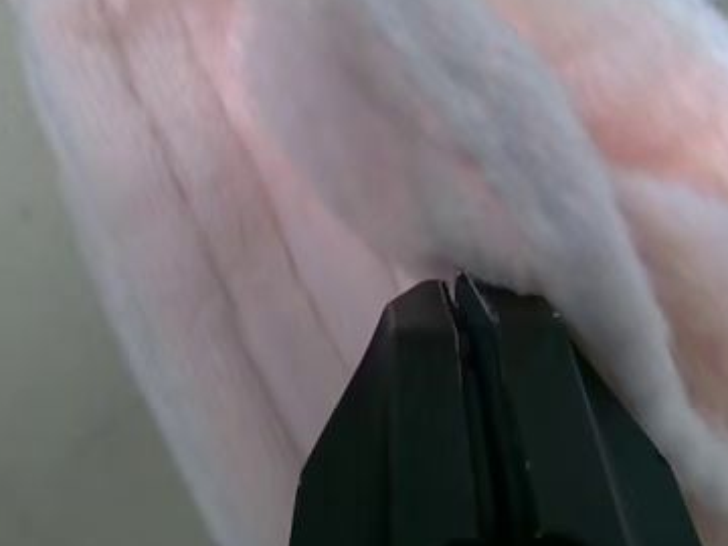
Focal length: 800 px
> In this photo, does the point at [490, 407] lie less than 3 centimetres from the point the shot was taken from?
No
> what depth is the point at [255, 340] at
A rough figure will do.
From the viewpoint of this photo, the point at [255, 340] is 10 centimetres away.
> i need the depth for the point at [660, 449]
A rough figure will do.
As far as I can tell, the point at [660, 449] is 7 centimetres from the camera.
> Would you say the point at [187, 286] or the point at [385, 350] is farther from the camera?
As for the point at [187, 286] and the point at [385, 350], the farther away is the point at [187, 286].
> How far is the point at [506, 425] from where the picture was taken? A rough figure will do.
Measured from the camera, the point at [506, 425] is 7 centimetres away.
